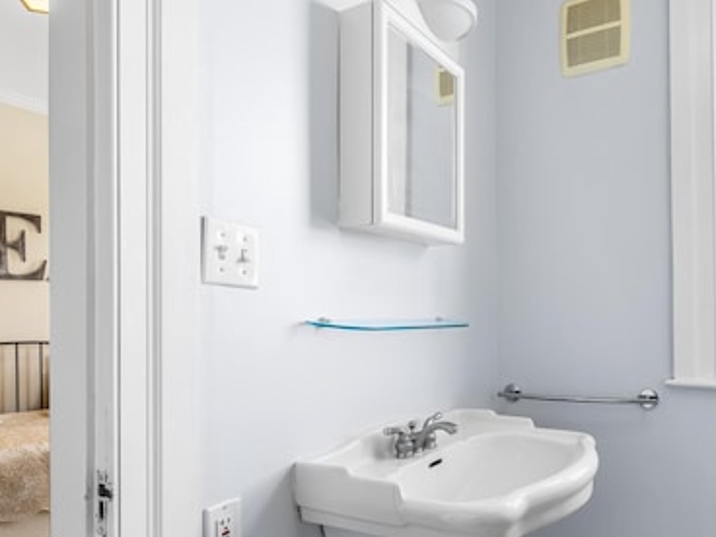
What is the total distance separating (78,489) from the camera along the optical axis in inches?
37.0

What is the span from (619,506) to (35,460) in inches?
109

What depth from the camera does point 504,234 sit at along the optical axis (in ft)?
6.34

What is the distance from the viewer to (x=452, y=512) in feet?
3.22

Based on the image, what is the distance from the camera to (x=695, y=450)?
1472mm

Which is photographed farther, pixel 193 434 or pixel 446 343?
pixel 446 343

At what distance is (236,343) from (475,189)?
3.48 feet

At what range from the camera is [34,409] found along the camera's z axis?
158 inches

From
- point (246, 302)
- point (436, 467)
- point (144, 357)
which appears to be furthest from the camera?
point (436, 467)

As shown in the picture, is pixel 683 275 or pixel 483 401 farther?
pixel 483 401

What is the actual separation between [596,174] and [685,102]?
1.04ft

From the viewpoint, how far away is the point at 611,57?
5.65ft

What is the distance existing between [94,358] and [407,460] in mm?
705

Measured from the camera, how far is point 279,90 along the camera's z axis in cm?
122

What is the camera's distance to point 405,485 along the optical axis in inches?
49.2

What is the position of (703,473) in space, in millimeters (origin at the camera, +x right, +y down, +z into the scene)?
(994, 590, 1453)

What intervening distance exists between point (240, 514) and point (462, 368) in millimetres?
879

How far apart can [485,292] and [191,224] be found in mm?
1113

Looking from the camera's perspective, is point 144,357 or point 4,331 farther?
point 4,331

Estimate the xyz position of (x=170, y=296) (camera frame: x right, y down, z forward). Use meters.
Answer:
(-0.29, 0.05, 0.97)

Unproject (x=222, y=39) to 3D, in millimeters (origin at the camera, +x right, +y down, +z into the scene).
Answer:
(-229, -402, 1115)

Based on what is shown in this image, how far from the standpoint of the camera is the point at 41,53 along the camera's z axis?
3.67 meters

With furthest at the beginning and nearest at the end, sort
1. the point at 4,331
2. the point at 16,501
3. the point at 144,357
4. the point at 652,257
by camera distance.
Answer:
1. the point at 4,331
2. the point at 16,501
3. the point at 652,257
4. the point at 144,357
